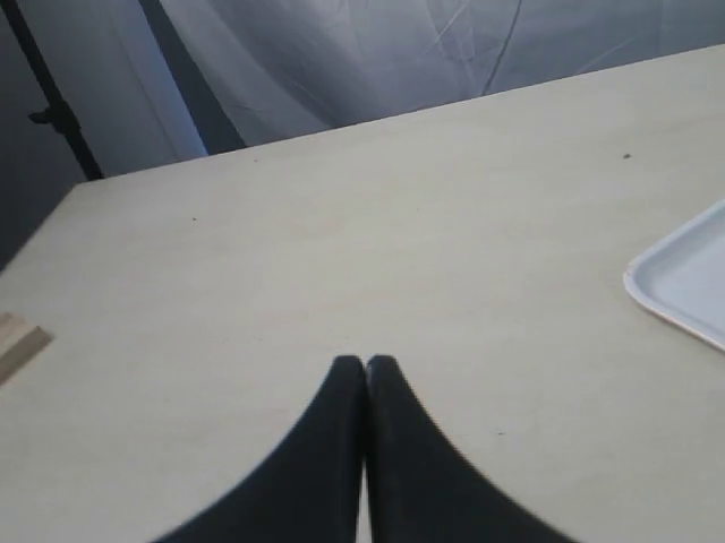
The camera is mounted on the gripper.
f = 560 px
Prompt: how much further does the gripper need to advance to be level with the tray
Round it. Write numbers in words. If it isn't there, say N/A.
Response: twenty-one centimetres

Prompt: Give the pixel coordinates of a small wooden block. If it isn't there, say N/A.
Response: (x=17, y=345)

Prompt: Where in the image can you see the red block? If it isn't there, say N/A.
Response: N/A

